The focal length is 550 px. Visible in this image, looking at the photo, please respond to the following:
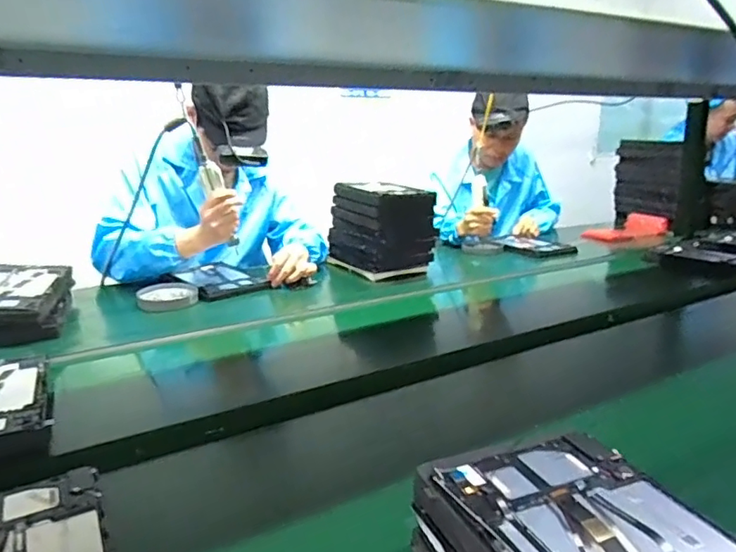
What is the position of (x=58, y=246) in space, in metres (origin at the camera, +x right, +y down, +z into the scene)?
(-0.980, -0.093, 1.738)

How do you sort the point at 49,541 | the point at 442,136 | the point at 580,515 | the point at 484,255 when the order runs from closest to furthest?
the point at 580,515 < the point at 49,541 < the point at 484,255 < the point at 442,136

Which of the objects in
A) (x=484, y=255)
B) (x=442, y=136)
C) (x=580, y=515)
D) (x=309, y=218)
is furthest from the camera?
(x=309, y=218)

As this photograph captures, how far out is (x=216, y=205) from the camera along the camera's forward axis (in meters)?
1.048

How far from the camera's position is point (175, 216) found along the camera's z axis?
1.314 m

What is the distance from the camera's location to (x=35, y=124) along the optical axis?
174.6 centimetres

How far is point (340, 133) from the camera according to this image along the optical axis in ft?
5.983

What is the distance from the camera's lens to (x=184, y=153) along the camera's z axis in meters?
1.290

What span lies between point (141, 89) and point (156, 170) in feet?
2.199

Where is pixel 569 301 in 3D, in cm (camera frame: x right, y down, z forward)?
(70.2, 8.9, 190.9)

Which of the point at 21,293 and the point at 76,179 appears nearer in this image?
the point at 21,293

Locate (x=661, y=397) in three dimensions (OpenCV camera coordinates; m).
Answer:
(0.985, 0.407, 1.839)

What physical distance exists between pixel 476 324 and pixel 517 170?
56.7 centimetres

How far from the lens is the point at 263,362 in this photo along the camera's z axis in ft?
4.656

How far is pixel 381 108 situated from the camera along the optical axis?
69.19 inches

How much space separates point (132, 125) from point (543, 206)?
4.432 feet

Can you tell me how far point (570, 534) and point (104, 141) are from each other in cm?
182.8

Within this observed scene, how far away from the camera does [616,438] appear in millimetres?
2004

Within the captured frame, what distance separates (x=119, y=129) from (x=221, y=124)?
820mm

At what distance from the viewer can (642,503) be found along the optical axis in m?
0.379

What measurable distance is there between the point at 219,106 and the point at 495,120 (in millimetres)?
779

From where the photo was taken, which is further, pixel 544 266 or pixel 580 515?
pixel 544 266

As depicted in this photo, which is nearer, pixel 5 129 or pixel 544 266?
pixel 544 266
